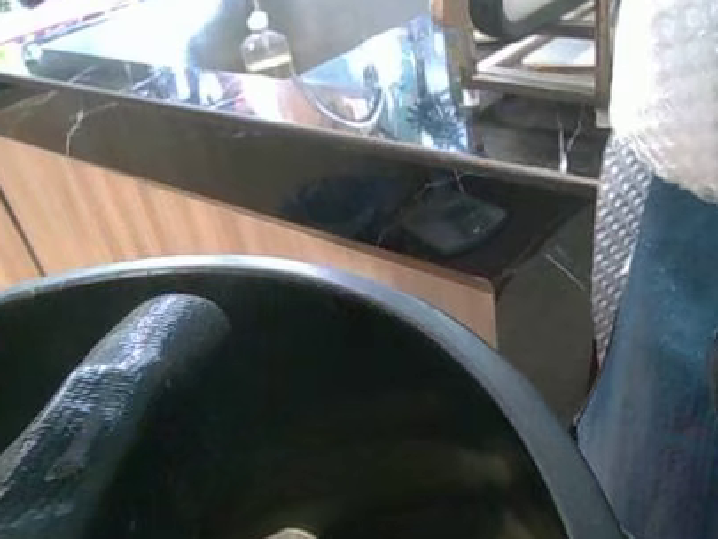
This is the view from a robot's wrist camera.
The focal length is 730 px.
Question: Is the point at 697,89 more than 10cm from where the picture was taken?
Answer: yes

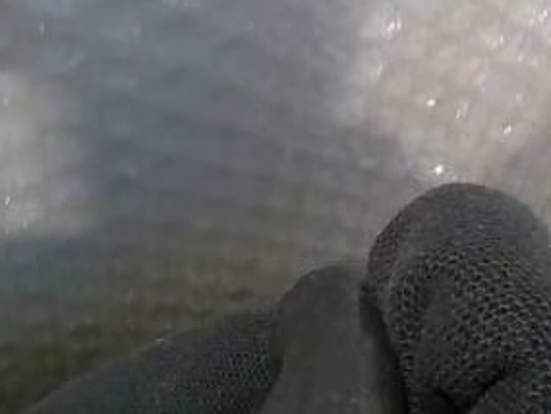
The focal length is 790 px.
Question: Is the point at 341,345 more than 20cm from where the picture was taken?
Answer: no

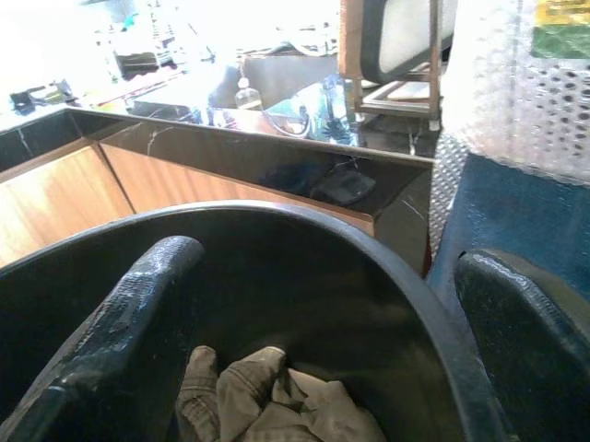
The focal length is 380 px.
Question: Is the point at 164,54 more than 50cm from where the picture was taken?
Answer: yes

